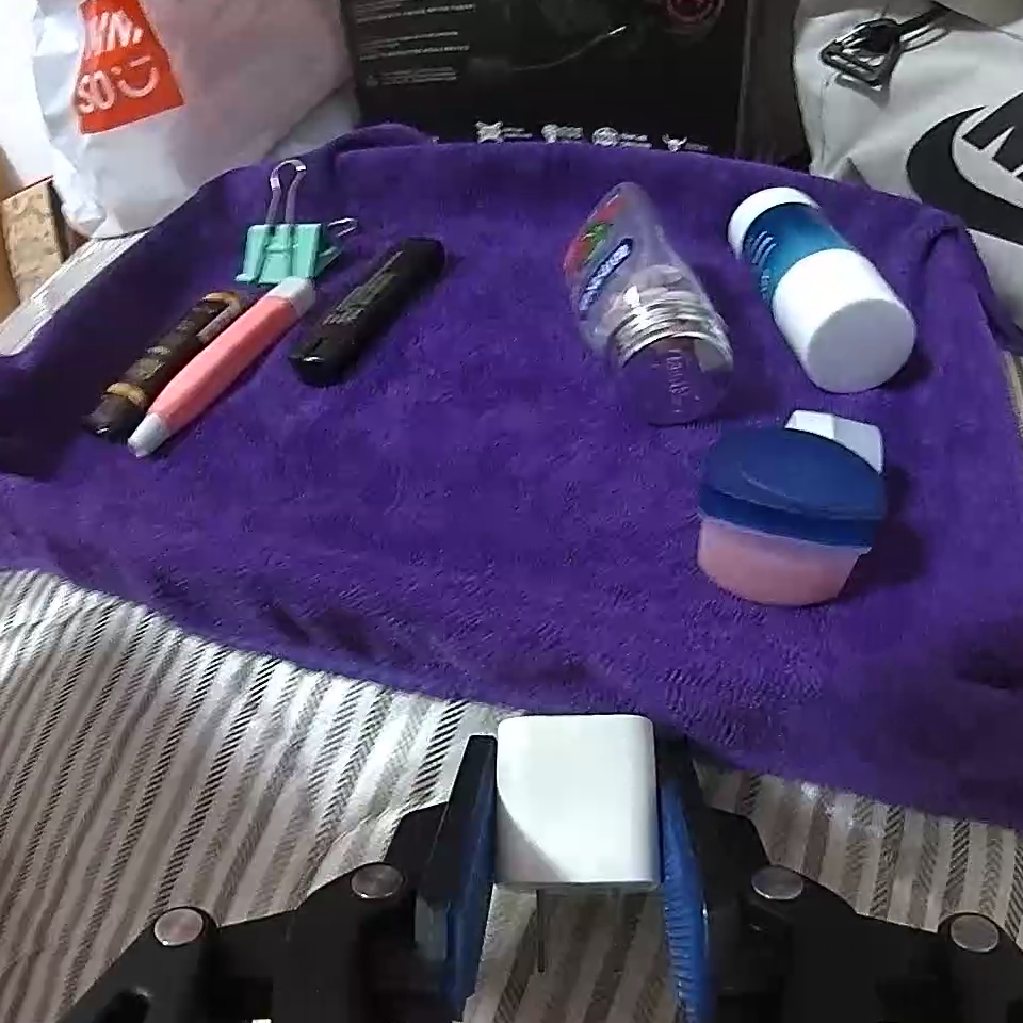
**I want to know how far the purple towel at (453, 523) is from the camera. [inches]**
about 6.2 inches

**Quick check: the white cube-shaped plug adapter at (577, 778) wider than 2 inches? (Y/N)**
N

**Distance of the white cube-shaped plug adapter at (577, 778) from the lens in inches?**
about 4.0 inches

